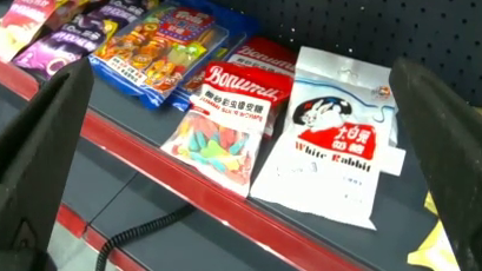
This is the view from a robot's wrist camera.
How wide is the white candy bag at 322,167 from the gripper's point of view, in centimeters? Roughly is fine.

Roughly 13 cm

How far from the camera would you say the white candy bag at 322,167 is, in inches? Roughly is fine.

Roughly 18 in

